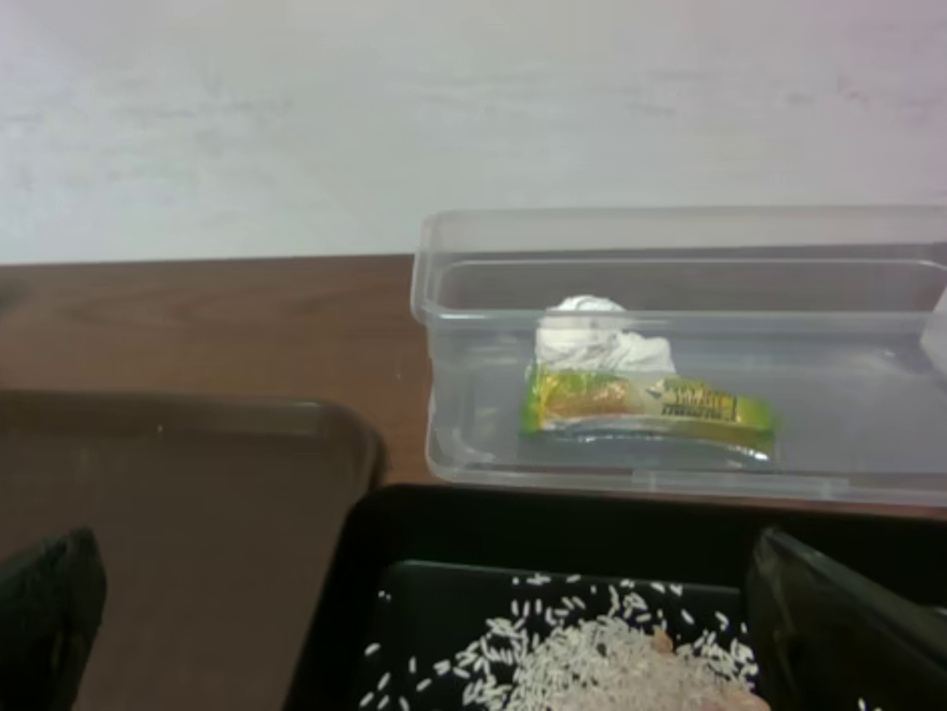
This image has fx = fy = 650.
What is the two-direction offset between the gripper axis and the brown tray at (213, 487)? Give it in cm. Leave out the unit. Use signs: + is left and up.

[+11.2, -14.6]

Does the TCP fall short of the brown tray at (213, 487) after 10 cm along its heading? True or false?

true

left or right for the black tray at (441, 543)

right

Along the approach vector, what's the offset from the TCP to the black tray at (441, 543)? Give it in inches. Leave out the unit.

6.4

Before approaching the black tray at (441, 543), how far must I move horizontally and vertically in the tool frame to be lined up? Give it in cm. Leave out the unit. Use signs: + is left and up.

[-1.1, -13.5]

